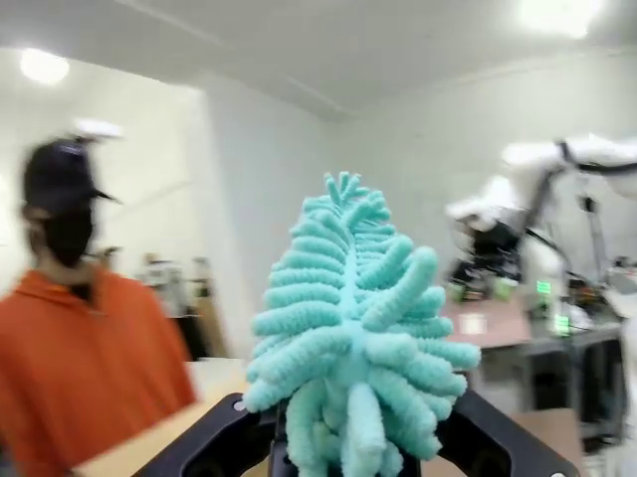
[request] Please tell me the depth of point (226,224) as seen from the camera. Tell me briefly.
[reply] Around 6.6 feet.
[request] What is the distance between the camera and point (536,102)? Answer in a sentence.
[reply] It's roughly 9.2 feet from the lens.
[request] Would point (191,61) be farther from the viewpoint than point (493,151)? (Y/N)
[reply] N
[request] From the camera's point of view, which is nearer: point (13,164) or point (453,196)? Tell me briefly.
[reply] point (453,196)
[request] how far away is point (496,368) from the camera in this shot
Answer in a sentence.
[reply] That's 5.4 feet.
